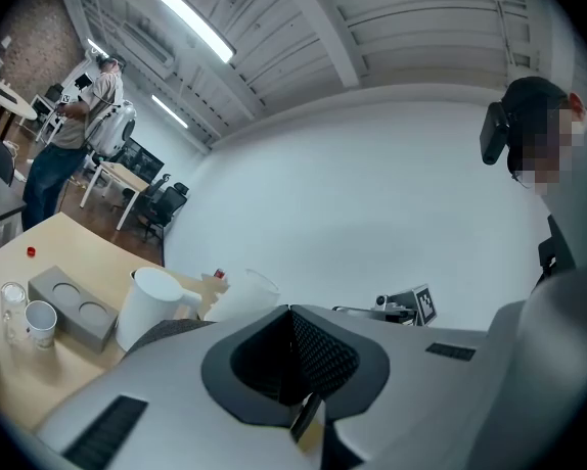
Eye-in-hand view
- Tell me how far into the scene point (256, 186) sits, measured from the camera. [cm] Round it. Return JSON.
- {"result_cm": 130}
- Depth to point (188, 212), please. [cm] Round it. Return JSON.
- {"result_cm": 215}
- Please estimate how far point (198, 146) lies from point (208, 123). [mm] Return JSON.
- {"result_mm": 1142}
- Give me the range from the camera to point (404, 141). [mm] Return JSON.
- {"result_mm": 689}
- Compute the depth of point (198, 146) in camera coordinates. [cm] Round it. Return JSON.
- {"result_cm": 370}
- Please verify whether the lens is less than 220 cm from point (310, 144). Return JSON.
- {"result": true}
